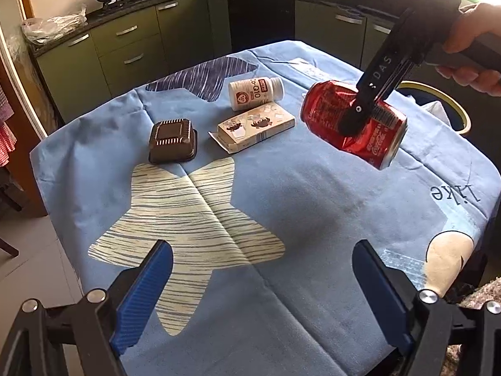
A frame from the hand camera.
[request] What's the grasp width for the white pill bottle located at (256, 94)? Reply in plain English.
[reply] From the image, the width of the white pill bottle located at (256, 94) is estimated at 4.5cm.
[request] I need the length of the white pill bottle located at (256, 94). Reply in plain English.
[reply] The maximum extent of the white pill bottle located at (256, 94) is roughly 8.6cm.
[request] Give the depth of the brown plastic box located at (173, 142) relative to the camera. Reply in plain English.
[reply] The estimated depth of the brown plastic box located at (173, 142) from the camera is 32.0cm.
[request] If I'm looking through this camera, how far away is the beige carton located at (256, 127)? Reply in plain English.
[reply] The beige carton located at (256, 127) is at a depth of 35.3cm.
